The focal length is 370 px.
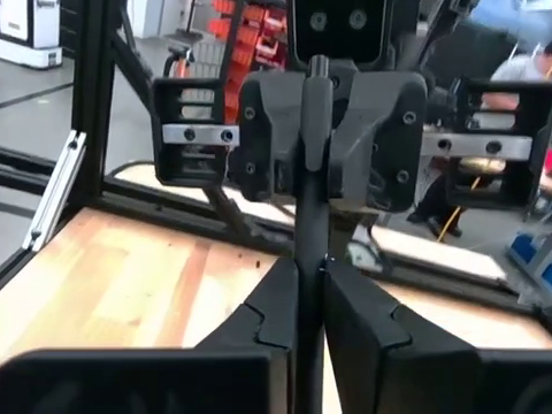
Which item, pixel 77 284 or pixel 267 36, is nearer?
pixel 77 284

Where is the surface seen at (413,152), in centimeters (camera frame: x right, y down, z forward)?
(5.6, -2.2, 15.2)

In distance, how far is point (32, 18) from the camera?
3.034 m

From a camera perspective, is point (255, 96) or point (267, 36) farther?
point (267, 36)

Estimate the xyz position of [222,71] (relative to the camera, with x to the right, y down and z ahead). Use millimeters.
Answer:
(-327, -821, 2247)

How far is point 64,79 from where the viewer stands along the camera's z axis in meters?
3.392

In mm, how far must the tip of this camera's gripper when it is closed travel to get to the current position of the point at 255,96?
79

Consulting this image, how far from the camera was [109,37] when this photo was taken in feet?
1.329

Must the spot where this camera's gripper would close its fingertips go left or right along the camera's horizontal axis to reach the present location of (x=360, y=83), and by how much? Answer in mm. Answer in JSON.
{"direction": "right", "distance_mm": 25}

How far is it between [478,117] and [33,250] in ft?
1.448

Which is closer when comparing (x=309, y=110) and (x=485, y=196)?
(x=309, y=110)

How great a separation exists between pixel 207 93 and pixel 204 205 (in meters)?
0.378

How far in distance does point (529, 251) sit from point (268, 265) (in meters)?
3.036

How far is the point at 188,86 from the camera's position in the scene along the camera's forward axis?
7.46 inches

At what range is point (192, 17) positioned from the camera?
4603 mm

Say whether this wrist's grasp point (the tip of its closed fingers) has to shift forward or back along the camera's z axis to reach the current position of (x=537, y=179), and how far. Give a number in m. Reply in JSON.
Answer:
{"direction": "forward", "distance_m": 0.045}

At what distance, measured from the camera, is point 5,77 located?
3.011 metres

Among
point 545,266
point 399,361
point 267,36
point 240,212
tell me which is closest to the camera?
point 399,361

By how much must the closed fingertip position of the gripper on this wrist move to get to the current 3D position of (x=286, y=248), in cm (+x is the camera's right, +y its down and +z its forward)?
(0.6, 4.2, 42.6)

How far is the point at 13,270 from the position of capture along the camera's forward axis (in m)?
0.372

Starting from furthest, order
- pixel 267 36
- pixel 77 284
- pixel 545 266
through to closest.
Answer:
pixel 545 266 → pixel 267 36 → pixel 77 284

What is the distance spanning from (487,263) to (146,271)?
61.8cm

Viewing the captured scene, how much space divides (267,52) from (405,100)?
206.9 centimetres

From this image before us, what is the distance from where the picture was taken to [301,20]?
17.9 cm

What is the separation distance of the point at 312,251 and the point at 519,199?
112 mm

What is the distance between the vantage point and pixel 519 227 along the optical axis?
3532 mm

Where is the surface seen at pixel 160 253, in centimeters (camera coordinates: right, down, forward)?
(-14.7, 5.9, 46.7)
